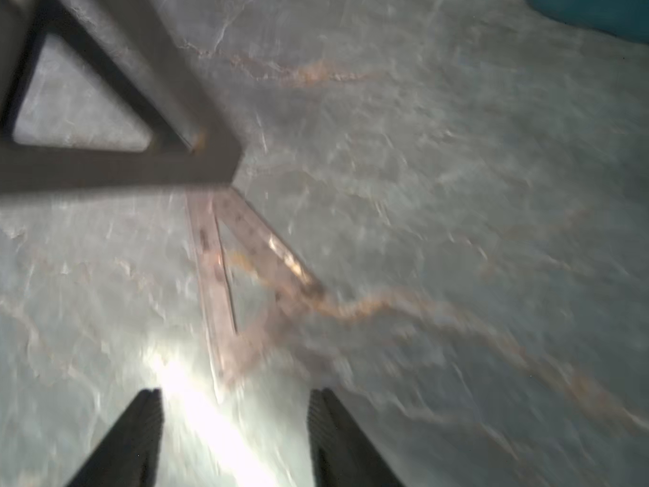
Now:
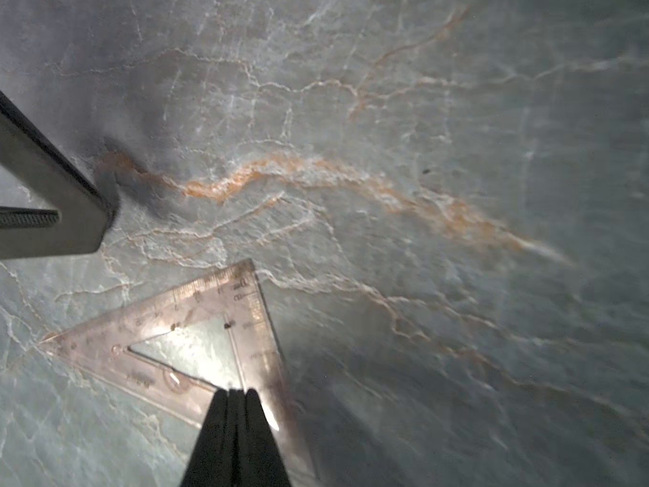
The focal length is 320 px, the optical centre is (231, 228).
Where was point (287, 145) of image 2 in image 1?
[418, 287]
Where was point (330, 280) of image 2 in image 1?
[459, 421]
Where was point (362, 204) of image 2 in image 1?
[490, 357]
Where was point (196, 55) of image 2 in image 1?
[325, 181]
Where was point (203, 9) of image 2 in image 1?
[334, 140]
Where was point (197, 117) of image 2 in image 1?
[325, 239]
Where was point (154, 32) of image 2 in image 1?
[280, 148]
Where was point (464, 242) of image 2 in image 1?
[583, 408]
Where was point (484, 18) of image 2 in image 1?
[601, 220]
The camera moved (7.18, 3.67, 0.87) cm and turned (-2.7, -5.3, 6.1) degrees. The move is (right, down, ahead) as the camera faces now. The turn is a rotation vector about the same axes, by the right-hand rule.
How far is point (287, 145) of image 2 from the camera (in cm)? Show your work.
In image 1: (418, 287)
Lens distortion: small
With the camera's turn undone = (418, 287) rotated by (2.7, 5.3, -6.1) degrees = (464, 252)
Disparity in x = 464 − 287 = 177 px
Pixels from centre = 464 − 231 = 233 px
Depth = (focal length × move right − pixels from centre × move ahead) / disparity = (320 × 7.18 − 233 × 0.87) / 177 = (2297.6 − 202.71) / 177 = 2094.89 / 177 = 11.8 cm
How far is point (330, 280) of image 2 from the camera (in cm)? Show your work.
In image 1: (459, 421)
Lens distortion: small, but non-square pixels can throw off triangulation
Depth ≈ 10.8 cm
